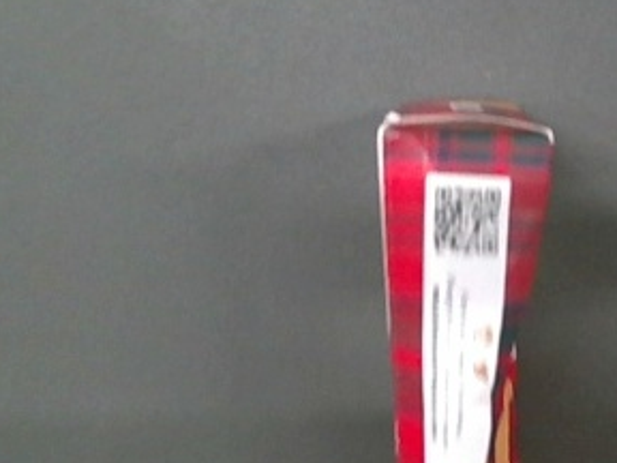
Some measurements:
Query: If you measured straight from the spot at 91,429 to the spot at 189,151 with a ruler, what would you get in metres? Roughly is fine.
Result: 0.11 metres
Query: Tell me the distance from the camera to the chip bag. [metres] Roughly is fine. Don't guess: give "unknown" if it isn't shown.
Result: unknown
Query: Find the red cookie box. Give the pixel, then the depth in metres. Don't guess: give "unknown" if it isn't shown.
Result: 461,412, 0.19 metres
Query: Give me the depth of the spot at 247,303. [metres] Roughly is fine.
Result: 0.31 metres
